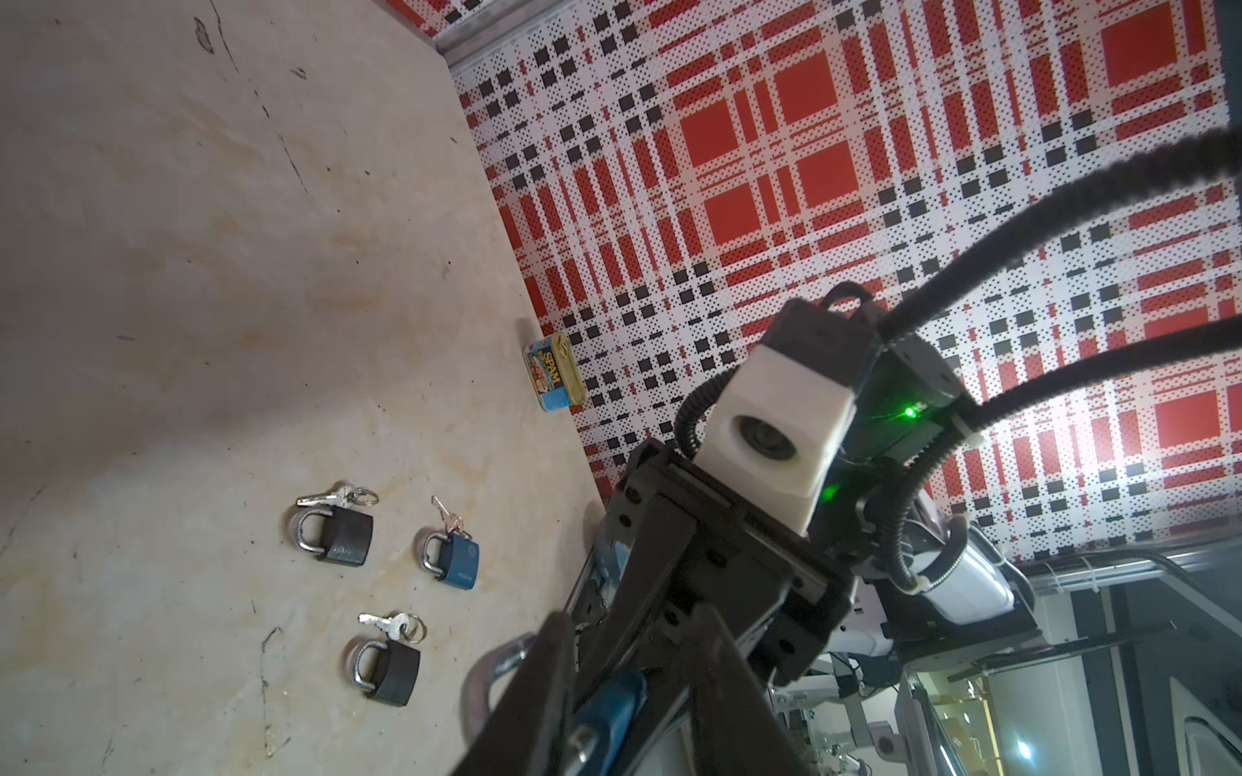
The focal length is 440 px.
Which side edge, right or left, would the black padlock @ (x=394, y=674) leave the frame through if it took the shortest horizontal path out?
left
To put the black padlock dead centre, is aiming the camera a bit more to the left the correct fix?
yes
